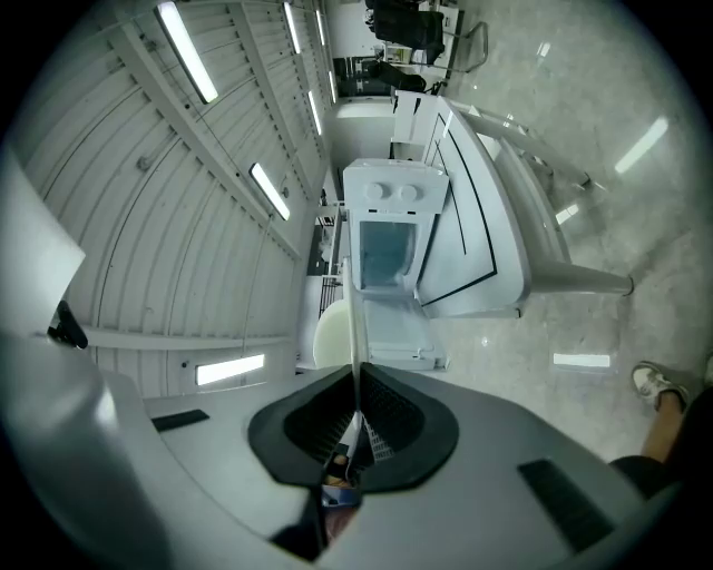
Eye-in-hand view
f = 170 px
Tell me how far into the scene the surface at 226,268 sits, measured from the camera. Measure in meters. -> Approximately 1.93 metres.
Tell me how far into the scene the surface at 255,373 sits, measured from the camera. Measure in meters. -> Approximately 2.46 metres.
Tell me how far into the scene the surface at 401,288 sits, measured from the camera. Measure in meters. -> Approximately 0.64 metres.
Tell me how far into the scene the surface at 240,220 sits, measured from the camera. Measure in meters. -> Approximately 2.08 metres.
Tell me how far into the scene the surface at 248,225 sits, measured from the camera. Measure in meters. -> Approximately 2.29 metres.
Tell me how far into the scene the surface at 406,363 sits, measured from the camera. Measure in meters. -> Approximately 0.31 metres.
